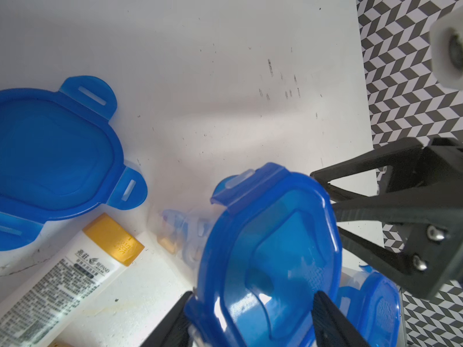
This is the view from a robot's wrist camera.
1. Find the left/right offset of the blue lid located at (38,166) relative to the tips of the gripper. Report lengths in cm. Roughly is fine.
15 to the left
2. How far sideways, vertically and forward or back is the small white bottle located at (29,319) from the tool tip (cm)? Roughly is fine.
14 to the left; 4 down; 2 forward
3. How far in front of the end effector tip, along its axis, is the blue lid located at (38,166) (cm)? Roughly is fine.
7
4. Report the blue lid located at (38,166)'s offset above or below the gripper's aim line in the gripper's own frame. Report lengths in cm. Roughly is fine.
4 up
